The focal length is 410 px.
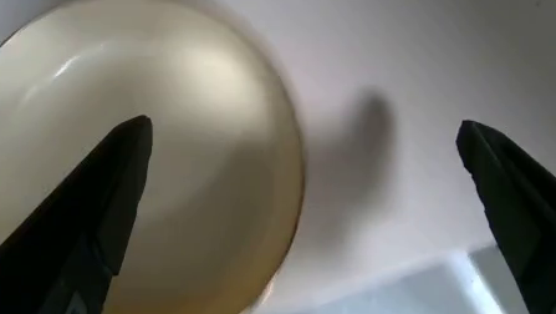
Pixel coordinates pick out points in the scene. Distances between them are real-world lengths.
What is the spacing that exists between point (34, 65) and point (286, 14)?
119 millimetres

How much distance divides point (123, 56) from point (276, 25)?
7.2 centimetres

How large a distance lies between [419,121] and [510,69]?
1.84 inches

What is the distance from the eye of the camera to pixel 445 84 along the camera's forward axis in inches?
7.01

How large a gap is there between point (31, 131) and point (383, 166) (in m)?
0.160

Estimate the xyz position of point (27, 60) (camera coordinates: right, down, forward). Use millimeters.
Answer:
(-114, -44, 183)

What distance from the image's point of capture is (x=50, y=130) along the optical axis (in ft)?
0.608

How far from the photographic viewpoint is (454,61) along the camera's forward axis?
17.9 centimetres

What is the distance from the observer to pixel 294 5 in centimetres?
18.5

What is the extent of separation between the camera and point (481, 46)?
179 millimetres

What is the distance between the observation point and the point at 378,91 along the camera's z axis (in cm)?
17.9

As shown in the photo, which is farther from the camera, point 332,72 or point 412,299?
point 412,299

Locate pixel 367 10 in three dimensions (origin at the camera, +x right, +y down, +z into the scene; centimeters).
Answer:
(4.1, -6.7, 18.2)

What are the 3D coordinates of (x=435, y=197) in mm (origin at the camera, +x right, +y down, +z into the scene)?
(67, 17, 174)

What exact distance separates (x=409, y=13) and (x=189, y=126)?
0.112 m

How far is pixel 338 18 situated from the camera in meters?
0.182

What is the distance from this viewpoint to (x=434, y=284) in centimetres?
55.5

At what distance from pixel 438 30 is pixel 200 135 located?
0.117 metres

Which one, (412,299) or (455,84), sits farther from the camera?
(412,299)

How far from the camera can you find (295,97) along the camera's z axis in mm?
181
